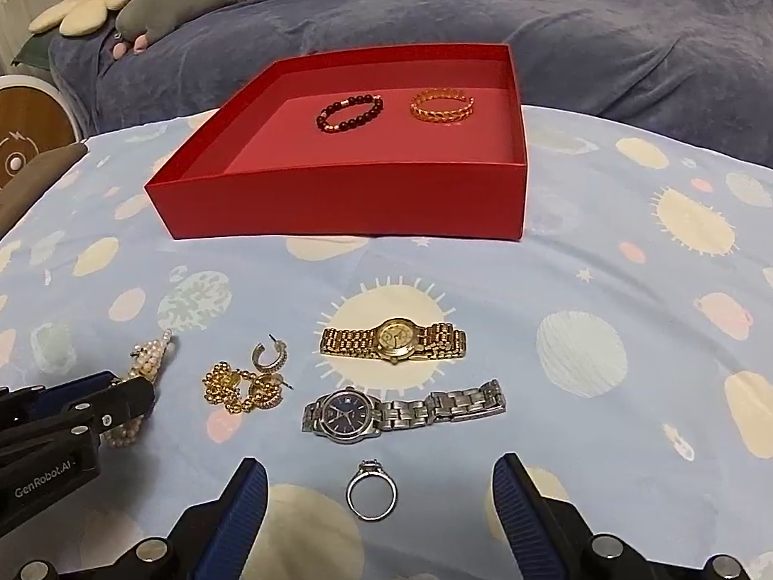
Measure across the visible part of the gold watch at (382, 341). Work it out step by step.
True span ≈ 6.9 cm
Endpoints: (320, 346), (465, 335)
Span in the image = √((465 − 320)² + (346 − 335)²) = 145 px
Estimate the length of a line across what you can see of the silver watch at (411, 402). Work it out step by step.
True span ≈ 8.7 cm
Endpoints: (302, 424), (499, 386)
Span in the image = √((499 − 302)² + (424 − 386)²) = 201 px
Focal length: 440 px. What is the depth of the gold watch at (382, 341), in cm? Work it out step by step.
Distance from the camera = focal length × true span ÷ span in the image = 440 × 6.9 ÷ 145 = 20.9 cm
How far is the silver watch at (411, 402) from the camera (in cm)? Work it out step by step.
Distance from the camera = focal length × true span ÷ span in the image = 440 × 8.7 ÷ 201 = 19.0 cm
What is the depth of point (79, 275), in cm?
28.5
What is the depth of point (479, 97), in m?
0.351
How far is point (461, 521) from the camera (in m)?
0.154
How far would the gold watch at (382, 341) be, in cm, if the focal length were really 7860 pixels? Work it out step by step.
Distance from the camera = focal length × true span ÷ span in the image = 7860 × 6.9 ÷ 145 = 374.0 cm
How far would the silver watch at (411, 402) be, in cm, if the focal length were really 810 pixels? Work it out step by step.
Distance from the camera = focal length × true span ÷ span in the image = 810 × 8.7 ÷ 201 = 35.1 cm
